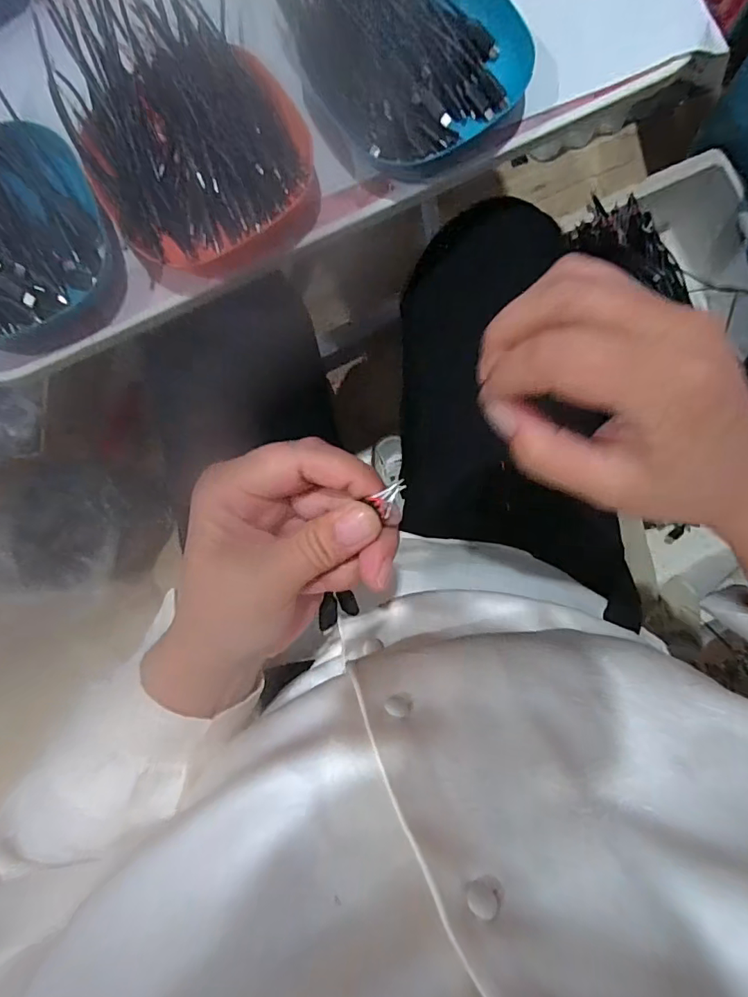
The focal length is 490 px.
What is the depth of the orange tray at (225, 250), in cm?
33.3
